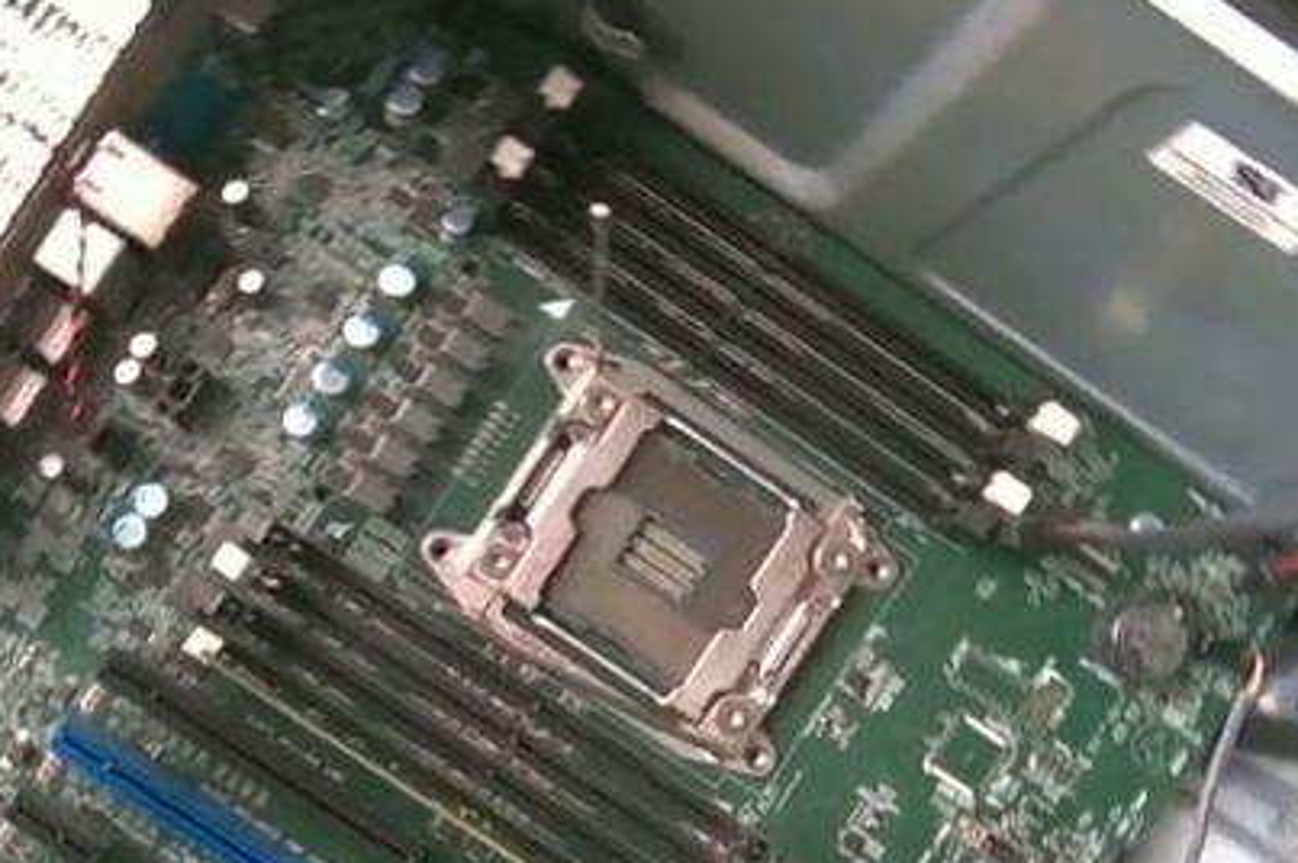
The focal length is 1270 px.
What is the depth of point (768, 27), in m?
0.263
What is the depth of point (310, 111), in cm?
31.6
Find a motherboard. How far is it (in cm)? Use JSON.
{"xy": [516, 561], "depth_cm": 31.4}
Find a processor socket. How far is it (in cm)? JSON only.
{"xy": [658, 561], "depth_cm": 31.9}
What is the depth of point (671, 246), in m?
0.316
